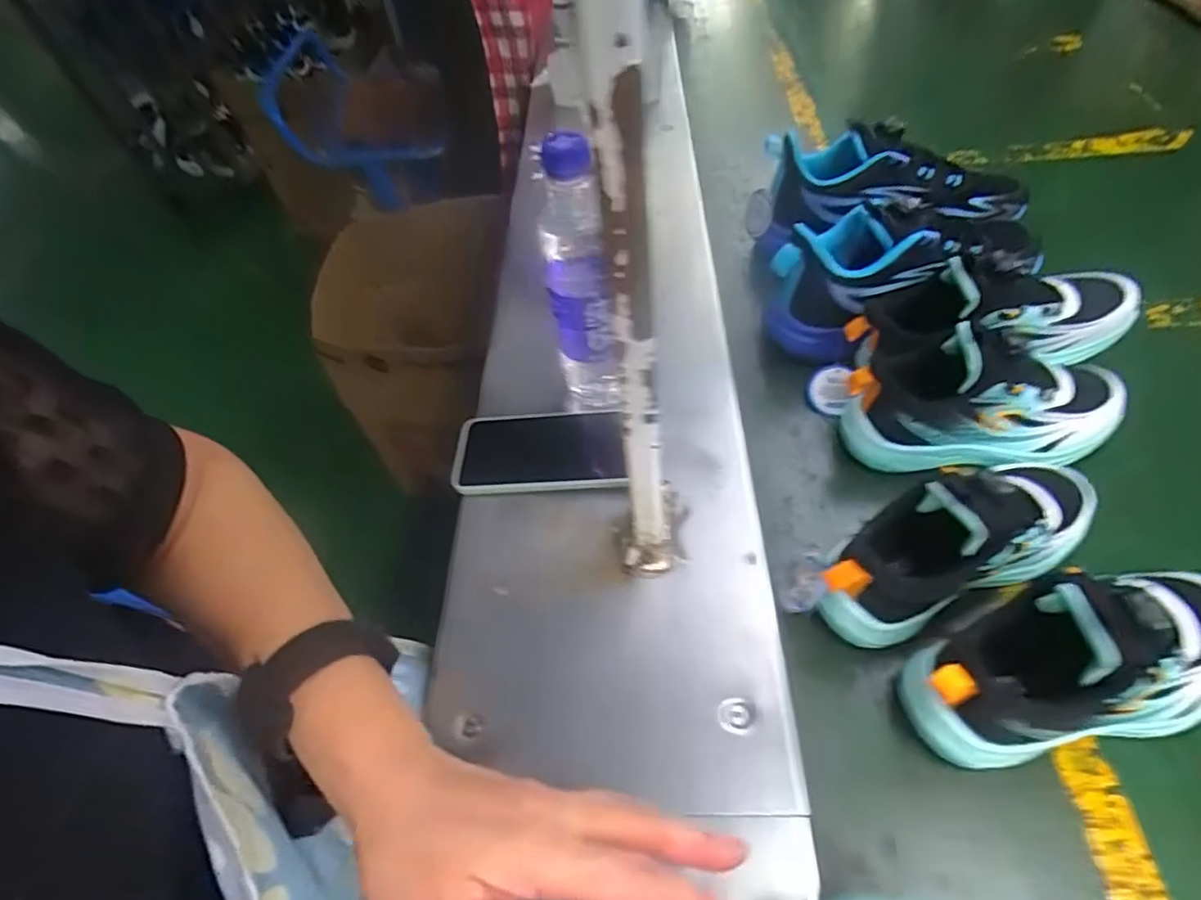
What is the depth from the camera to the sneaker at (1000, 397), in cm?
45.8
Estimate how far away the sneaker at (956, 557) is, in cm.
38.7
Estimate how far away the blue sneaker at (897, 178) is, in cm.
62.0
